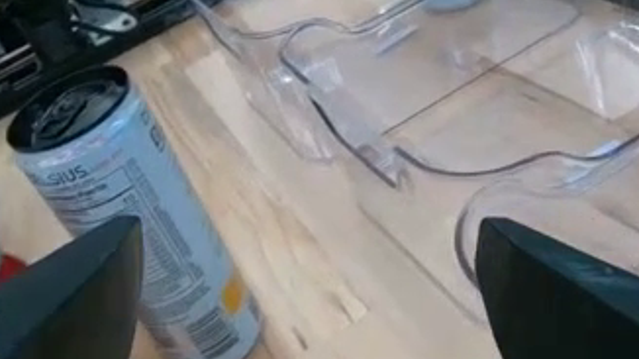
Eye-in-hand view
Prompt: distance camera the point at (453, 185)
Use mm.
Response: I'd estimate 226 millimeters.

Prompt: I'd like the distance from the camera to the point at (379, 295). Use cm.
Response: Estimated at 33.5 centimeters.

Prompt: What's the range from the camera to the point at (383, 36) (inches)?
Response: The camera is 20.8 inches from the point at (383, 36).

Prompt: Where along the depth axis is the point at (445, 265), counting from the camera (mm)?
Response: I'd estimate 337 millimeters.

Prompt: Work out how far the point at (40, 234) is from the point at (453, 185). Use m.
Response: Roughly 0.360 meters.

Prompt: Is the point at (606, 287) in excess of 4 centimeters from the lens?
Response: yep

